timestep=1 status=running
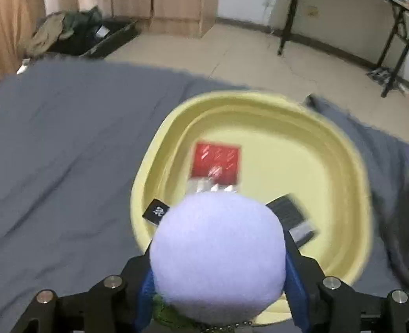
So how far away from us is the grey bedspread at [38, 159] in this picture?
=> 312 millimetres.
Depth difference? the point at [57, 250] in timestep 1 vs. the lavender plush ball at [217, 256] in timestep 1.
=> 155 millimetres.
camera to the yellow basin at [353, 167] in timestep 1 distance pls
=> 258 millimetres.
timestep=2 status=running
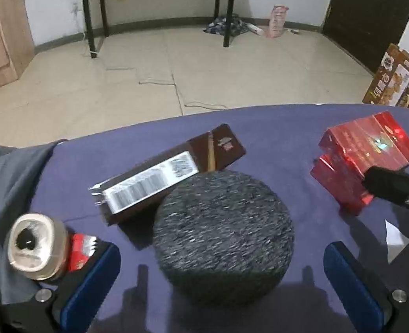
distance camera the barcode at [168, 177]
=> 152 millimetres.
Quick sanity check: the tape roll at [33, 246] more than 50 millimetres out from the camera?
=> Yes.
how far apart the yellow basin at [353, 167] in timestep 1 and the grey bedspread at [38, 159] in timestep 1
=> 447 millimetres.
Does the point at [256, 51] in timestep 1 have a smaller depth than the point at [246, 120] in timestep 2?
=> No.
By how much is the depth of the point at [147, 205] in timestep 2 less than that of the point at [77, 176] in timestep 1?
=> 152 millimetres.
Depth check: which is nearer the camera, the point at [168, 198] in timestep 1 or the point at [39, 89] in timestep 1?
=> The point at [168, 198] in timestep 1.
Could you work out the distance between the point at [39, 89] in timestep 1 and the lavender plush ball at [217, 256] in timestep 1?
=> 545 millimetres.
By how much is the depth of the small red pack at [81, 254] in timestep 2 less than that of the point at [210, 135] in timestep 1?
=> 180 millimetres.
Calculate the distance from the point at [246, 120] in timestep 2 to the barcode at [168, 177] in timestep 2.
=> 114 millimetres.
